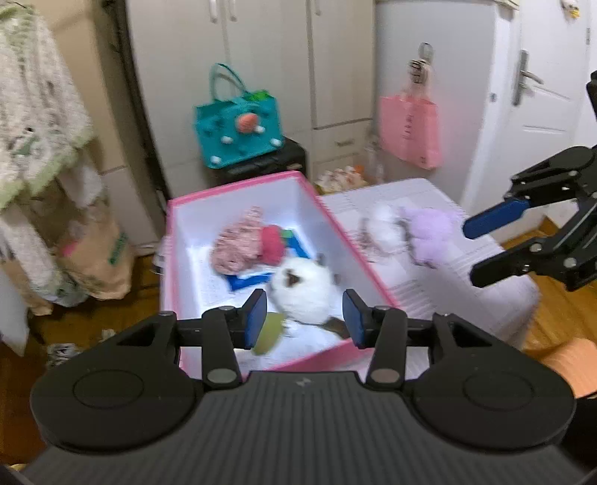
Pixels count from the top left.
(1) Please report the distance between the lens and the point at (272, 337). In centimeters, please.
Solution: 31.5 cm
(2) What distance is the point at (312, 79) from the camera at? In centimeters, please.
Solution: 110.1 cm
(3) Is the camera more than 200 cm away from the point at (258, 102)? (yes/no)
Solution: No
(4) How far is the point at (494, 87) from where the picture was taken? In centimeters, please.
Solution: 67.2 cm
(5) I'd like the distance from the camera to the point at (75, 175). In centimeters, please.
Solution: 84.2 cm
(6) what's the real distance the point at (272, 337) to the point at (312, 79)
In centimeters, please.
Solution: 112.0 cm
